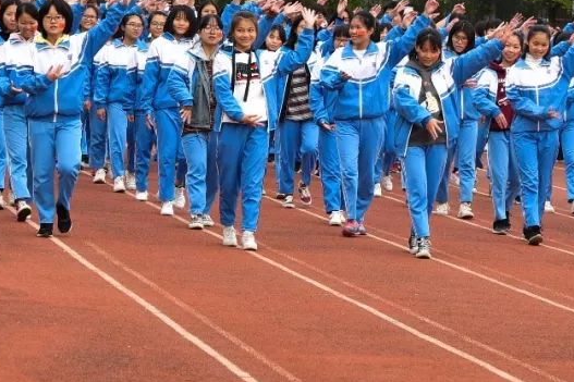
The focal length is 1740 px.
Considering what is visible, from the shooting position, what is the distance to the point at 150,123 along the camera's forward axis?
17.3 metres

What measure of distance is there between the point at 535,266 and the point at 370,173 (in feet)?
6.97

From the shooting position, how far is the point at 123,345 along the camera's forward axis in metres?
9.27

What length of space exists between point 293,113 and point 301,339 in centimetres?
806

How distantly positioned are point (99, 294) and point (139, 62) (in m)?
6.97

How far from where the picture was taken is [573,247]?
49.0 ft

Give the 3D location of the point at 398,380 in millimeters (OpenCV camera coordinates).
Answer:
(555, 945, 8727)

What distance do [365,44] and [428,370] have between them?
20.2ft

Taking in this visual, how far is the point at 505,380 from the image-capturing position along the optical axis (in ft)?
29.1

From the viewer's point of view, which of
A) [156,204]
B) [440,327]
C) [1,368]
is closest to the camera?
[1,368]

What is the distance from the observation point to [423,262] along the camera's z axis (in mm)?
13298

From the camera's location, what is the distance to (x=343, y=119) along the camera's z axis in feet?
49.2

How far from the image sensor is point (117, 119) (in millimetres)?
17796

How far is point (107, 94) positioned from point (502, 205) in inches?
178

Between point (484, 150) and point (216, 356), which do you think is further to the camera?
point (484, 150)

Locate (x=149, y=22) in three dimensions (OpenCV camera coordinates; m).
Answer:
(-1.43, -1.76, 18.13)

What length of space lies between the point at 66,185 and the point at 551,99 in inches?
171

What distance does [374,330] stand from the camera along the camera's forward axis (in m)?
10.1

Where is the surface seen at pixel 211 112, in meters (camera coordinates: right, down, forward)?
(-0.58, -0.61, 13.50)

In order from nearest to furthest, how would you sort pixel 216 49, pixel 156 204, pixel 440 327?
pixel 440 327 → pixel 216 49 → pixel 156 204

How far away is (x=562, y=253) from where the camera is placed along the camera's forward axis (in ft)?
47.3

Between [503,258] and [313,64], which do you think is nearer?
[503,258]

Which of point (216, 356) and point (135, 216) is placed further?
point (135, 216)
